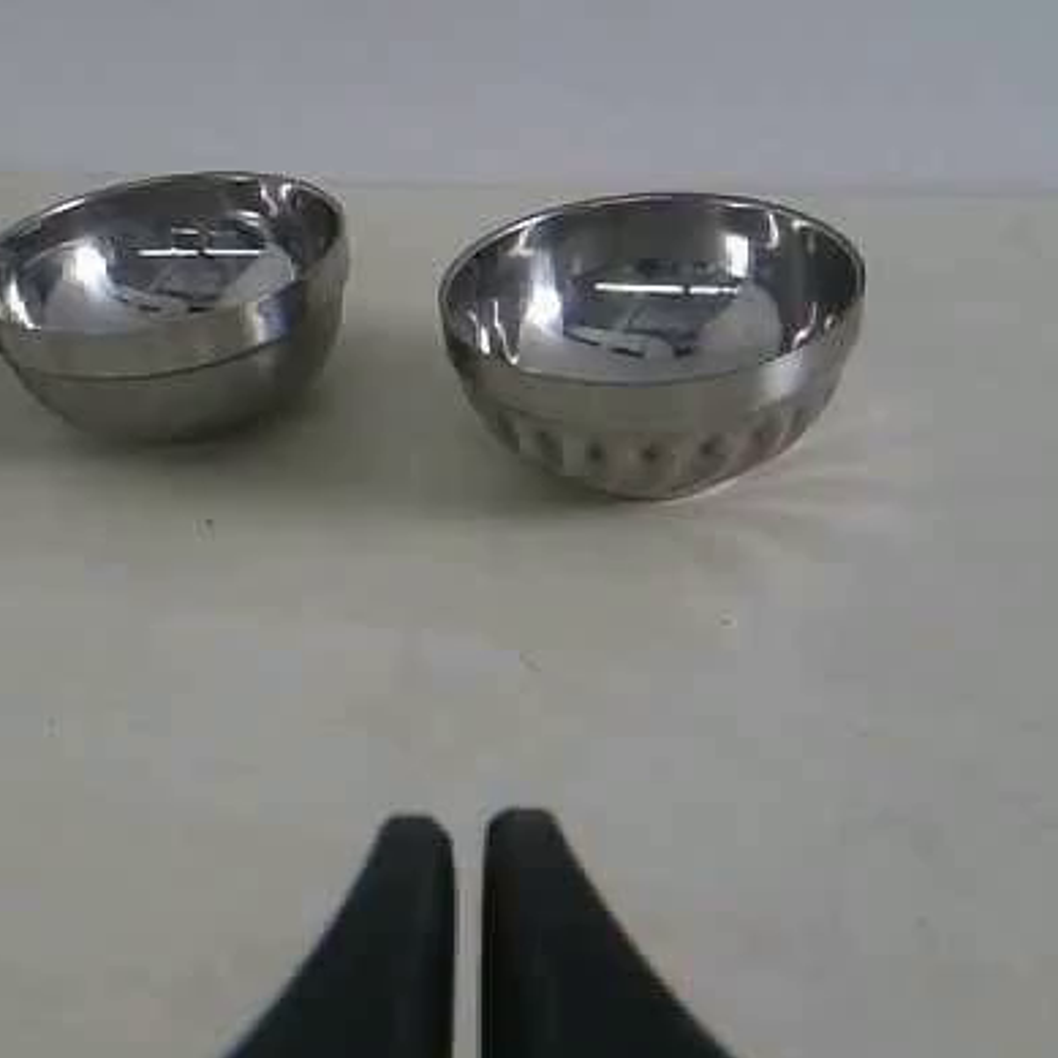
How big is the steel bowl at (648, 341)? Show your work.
Actual size ≈ 12.5 cm
Edge pixels: (447, 345), (852, 345)
Apparent size = 852 - 447 = 405 px
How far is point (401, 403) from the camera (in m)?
0.52
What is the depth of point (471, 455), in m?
0.49
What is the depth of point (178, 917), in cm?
33.1
